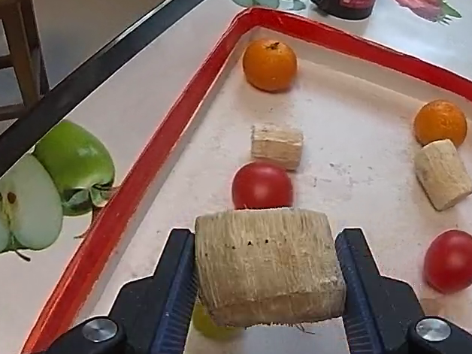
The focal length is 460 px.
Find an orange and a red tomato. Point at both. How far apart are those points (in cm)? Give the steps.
Orange: at (269, 62), depth ≈ 28.8 cm
Red tomato: at (452, 261), depth ≈ 21.0 cm
Offset across the image ≈ 14.0 cm
Depth offset = 28.8 - 21.0 = 7.8 cm
Total distance = sqrt(offset across the image^2 + depth offset^2) = sqrt(14.0^2 + 7.8^2) = 16.0 cm
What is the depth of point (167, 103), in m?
0.272
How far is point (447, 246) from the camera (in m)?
0.215
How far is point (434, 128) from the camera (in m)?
0.276
